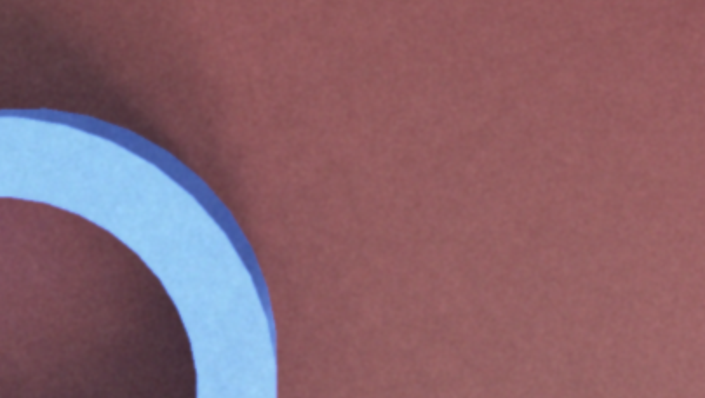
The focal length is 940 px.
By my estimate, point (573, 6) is 20 cm from the camera.
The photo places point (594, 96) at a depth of 20 cm.
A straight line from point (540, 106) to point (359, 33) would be 4 cm long.
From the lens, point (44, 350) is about 20 cm away.
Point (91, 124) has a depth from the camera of 18 cm.
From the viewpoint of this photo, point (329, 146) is 20 cm away.
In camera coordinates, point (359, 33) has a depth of 20 cm.
